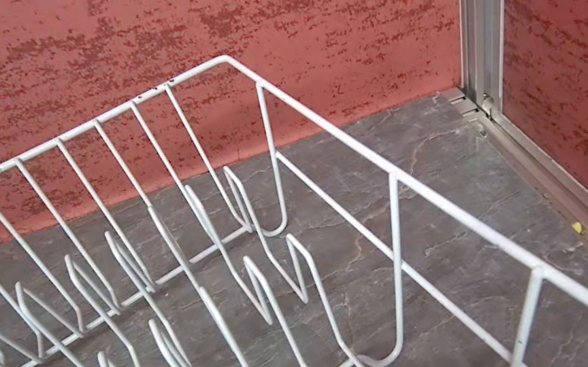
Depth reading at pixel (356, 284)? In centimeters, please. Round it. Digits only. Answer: 32
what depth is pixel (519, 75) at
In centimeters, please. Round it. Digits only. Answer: 45
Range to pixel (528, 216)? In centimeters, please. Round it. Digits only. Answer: 31
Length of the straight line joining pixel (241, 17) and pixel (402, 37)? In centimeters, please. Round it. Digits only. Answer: 16
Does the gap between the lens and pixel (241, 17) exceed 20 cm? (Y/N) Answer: Y
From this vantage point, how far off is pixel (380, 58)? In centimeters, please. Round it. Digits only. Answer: 49
